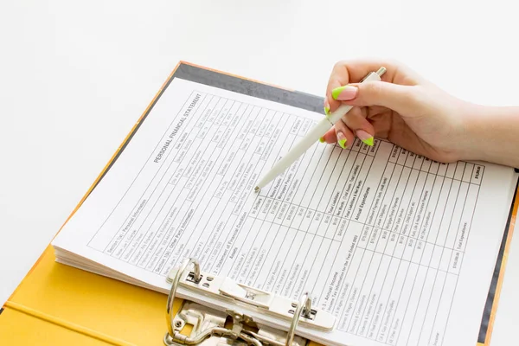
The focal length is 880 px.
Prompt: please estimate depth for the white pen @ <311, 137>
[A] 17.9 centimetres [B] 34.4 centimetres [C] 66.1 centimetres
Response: [C] 66.1 centimetres

